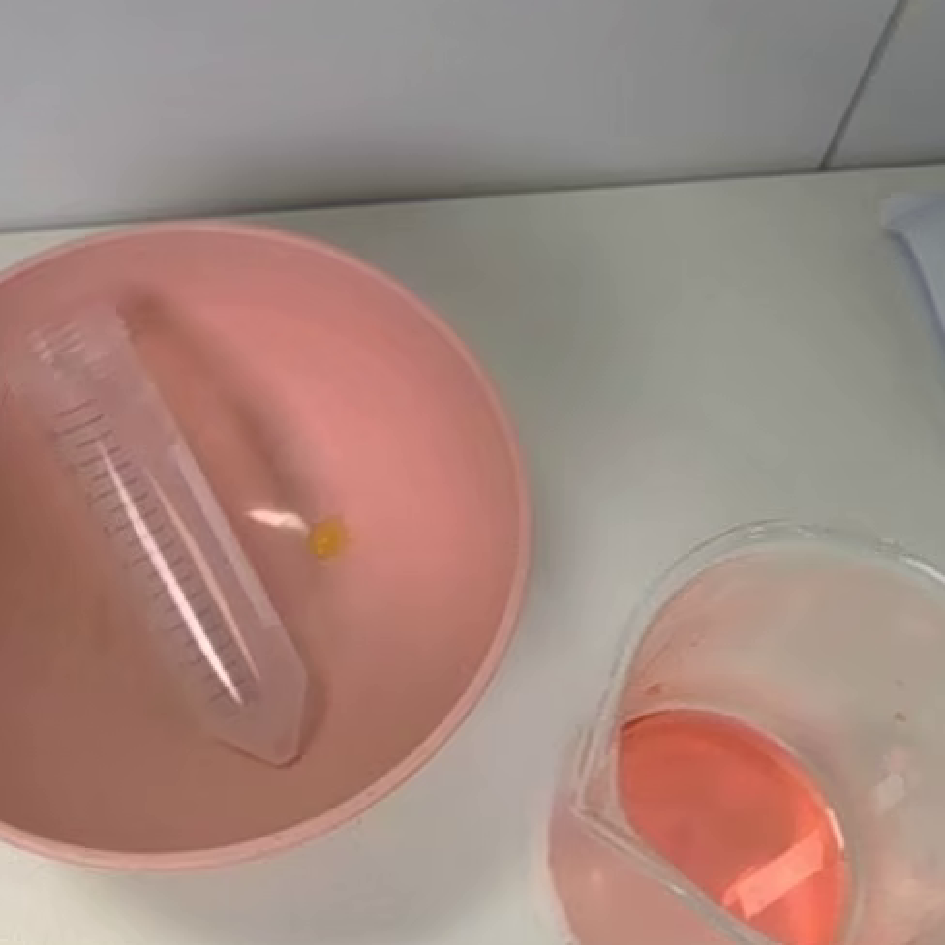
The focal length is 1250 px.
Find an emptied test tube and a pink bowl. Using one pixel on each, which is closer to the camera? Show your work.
Emptied test tube: pixel (227, 647), depth ~ 29.3 cm
Pink bowl: pixel (322, 382), depth ~ 32.6 cm
Comparison: 29.3 < 32.6
Answer: emptied test tube
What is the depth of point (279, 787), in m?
0.289
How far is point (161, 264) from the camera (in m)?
0.309
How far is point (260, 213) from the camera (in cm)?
40.3
